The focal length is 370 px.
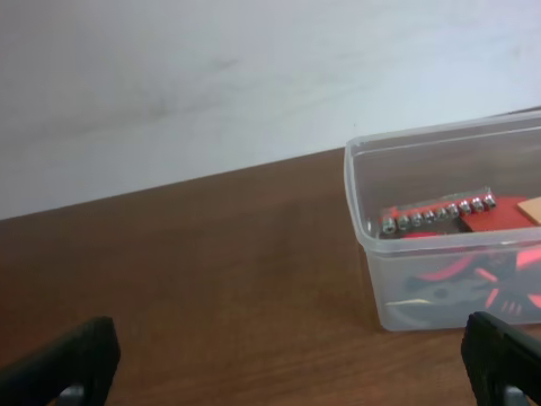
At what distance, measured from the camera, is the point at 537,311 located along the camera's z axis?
246mm

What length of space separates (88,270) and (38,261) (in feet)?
0.335

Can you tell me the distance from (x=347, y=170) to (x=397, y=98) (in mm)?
329

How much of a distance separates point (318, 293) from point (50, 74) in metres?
0.497

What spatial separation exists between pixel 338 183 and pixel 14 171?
0.522 metres

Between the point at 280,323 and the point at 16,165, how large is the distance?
534 millimetres

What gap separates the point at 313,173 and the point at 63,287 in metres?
0.360

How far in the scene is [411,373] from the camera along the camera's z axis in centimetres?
25.1

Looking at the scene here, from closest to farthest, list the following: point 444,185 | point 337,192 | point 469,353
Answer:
point 469,353 → point 444,185 → point 337,192

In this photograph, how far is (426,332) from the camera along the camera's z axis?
0.906ft

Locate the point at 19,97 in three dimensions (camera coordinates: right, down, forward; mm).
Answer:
(-369, -156, 559)

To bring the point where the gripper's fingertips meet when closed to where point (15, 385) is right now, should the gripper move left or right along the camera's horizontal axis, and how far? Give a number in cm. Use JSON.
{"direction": "left", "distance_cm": 4.8}

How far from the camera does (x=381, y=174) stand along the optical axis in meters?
0.386

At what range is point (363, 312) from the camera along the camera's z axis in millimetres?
307

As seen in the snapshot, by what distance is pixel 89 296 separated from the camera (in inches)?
16.46

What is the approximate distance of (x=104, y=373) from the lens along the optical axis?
0.091 meters

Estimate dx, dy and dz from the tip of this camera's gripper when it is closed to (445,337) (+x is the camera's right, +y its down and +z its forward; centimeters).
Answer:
(12.8, 6.8, 17.2)

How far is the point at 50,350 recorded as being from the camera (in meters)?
0.075

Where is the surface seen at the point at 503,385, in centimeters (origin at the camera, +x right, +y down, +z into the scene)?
(5.2, 4.1, 7.7)

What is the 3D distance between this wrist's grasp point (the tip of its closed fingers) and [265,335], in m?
0.232

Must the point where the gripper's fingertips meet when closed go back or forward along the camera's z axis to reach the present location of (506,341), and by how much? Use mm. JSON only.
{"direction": "back", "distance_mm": 21}

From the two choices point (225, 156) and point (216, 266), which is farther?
point (225, 156)

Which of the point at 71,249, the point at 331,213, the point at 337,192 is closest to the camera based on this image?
the point at 331,213

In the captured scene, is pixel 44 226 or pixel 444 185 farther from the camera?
pixel 44 226

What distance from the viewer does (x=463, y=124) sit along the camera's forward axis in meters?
0.355

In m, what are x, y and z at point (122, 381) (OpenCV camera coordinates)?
(-0.121, 0.147, 0.307)
